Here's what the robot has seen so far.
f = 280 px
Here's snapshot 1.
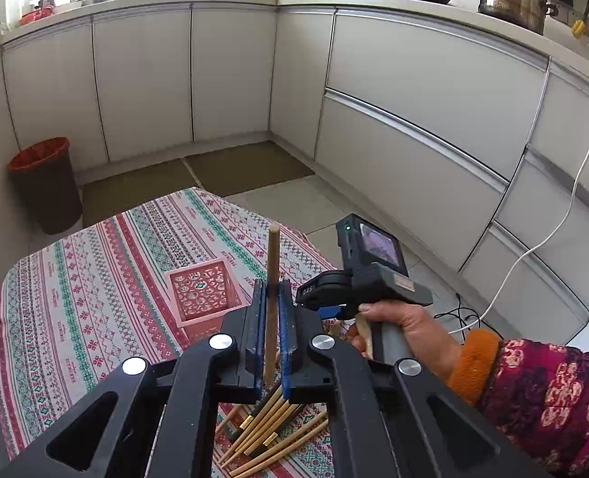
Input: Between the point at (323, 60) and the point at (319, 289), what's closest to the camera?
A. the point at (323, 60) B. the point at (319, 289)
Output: B.
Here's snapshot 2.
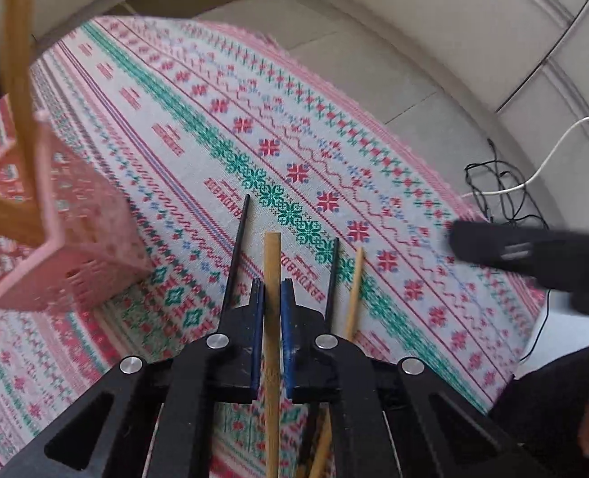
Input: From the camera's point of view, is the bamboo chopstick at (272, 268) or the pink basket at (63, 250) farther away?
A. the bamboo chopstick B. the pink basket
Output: A.
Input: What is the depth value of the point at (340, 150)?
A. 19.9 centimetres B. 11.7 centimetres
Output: A.
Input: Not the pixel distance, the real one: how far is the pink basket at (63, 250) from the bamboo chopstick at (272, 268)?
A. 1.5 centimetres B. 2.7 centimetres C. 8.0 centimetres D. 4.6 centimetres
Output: C.
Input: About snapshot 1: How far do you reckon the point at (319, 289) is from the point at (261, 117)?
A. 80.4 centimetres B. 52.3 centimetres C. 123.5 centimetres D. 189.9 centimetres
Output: C.
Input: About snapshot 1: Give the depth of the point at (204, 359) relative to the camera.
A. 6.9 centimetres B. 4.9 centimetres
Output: A.
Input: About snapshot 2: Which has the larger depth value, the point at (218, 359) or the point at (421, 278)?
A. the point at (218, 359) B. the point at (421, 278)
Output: B.
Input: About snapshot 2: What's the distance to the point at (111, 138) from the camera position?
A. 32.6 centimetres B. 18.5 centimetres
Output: B.
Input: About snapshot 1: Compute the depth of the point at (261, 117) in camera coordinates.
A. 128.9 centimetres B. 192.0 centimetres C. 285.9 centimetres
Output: A.
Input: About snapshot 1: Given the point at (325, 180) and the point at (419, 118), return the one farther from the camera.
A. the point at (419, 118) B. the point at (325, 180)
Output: B.
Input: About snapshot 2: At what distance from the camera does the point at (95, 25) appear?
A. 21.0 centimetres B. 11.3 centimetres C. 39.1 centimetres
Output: A.
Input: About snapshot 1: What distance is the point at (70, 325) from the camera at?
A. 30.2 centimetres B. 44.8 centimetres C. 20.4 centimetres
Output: A.
